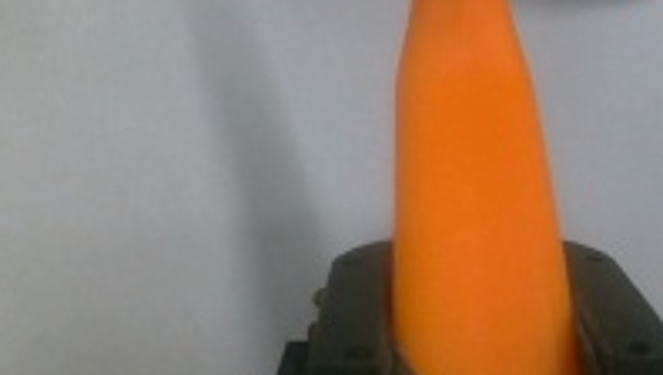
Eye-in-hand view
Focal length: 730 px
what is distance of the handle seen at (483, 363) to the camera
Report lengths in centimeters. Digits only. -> 7.9
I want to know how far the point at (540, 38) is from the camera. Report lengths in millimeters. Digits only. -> 248
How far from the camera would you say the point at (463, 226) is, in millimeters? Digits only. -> 87
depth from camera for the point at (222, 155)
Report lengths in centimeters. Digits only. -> 19.6
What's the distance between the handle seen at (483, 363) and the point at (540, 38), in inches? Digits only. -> 7.5
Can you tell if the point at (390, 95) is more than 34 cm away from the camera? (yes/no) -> no
